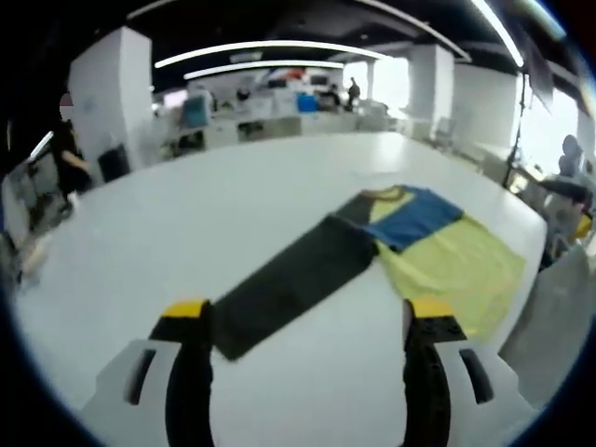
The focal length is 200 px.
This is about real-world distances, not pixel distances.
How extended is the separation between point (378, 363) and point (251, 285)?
0.21 m

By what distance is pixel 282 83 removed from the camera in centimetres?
498.8

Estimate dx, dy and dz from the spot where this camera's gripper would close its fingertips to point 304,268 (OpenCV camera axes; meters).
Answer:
(0.002, 0.029, 0.179)

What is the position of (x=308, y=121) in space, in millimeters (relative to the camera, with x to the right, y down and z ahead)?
(43, -1198, 2262)

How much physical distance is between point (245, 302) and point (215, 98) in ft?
22.82

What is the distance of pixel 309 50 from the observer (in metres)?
4.45

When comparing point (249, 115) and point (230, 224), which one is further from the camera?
point (249, 115)

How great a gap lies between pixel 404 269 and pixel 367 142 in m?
0.83

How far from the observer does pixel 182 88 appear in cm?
451.7

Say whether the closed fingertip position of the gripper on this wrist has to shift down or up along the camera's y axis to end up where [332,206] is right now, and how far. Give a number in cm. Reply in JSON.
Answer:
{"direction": "up", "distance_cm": 7.7}

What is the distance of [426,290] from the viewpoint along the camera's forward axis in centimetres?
25.0

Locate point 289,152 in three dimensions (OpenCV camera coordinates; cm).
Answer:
(-6.7, -27.3, 79.2)

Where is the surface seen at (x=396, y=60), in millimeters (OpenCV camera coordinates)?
(2495, -4328, 3697)

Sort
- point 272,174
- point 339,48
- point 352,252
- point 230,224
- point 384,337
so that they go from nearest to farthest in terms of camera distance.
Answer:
point 384,337 → point 352,252 → point 230,224 → point 272,174 → point 339,48

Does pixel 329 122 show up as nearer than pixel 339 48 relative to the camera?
Yes

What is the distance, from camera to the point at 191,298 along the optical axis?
247 millimetres

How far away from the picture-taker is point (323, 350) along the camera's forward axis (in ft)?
0.65

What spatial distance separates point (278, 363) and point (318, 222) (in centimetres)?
28.0

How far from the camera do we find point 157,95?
4.12 m

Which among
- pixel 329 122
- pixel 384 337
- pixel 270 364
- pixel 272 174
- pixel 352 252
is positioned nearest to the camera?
pixel 270 364

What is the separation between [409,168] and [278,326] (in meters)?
0.71

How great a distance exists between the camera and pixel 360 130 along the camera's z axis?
252.9 centimetres

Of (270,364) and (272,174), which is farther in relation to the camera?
(272,174)

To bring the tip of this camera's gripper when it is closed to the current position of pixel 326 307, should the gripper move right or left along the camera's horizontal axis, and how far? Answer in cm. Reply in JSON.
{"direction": "right", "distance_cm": 3.1}

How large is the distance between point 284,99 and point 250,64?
455.4 centimetres

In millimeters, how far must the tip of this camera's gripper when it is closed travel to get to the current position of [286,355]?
132

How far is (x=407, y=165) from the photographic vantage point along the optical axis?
0.70 meters
